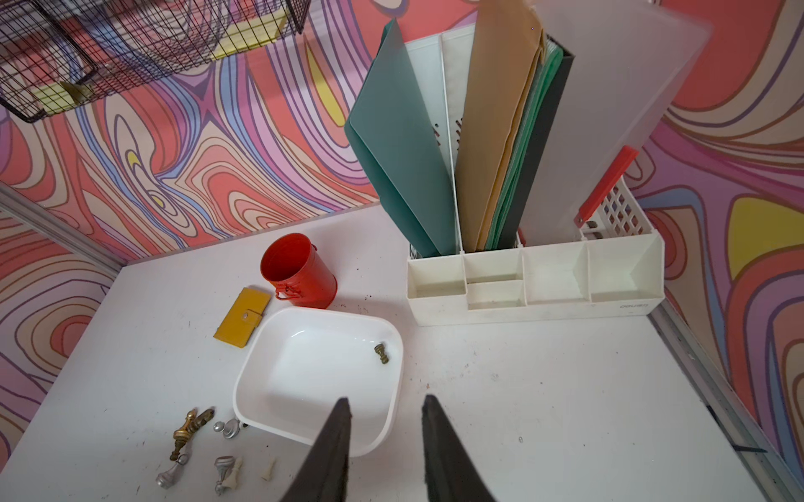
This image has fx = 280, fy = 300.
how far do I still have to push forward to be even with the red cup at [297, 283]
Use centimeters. 33.1 centimeters
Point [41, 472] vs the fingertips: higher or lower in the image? lower
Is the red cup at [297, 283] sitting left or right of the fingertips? left
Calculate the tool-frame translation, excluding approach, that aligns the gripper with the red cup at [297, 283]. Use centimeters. left: 15.4 centimeters / down: 16.7 centimeters
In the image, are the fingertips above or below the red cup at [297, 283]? below
